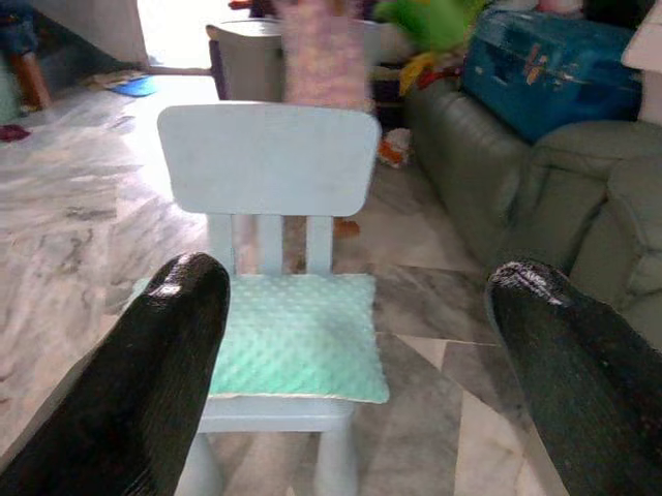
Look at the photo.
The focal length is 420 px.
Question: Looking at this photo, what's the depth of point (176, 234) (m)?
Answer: 1.441

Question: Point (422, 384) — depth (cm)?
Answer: 101.5

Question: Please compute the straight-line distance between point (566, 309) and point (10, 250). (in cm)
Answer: 165.0

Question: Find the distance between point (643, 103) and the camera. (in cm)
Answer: 93.5

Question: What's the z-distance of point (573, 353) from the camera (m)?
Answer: 0.070

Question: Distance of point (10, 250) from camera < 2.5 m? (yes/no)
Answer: yes

